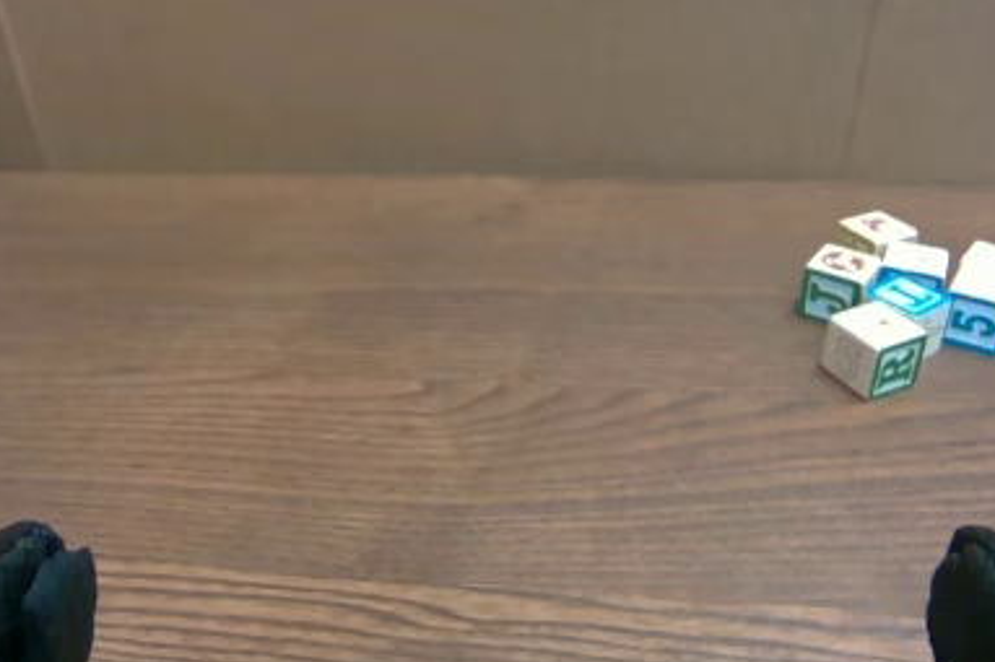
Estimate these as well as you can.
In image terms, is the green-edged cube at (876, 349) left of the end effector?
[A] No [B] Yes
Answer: A
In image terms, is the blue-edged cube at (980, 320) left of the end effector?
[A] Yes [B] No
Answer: B
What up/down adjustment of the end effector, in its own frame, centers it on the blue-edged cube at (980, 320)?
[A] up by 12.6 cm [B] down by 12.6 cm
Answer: B
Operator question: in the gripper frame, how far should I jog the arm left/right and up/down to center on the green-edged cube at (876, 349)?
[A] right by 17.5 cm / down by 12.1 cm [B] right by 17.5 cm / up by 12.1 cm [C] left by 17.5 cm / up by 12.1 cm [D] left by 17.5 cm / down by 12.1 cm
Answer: A
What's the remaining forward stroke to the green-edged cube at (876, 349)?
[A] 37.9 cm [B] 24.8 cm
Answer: B
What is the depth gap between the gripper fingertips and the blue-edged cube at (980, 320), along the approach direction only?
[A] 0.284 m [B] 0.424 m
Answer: A
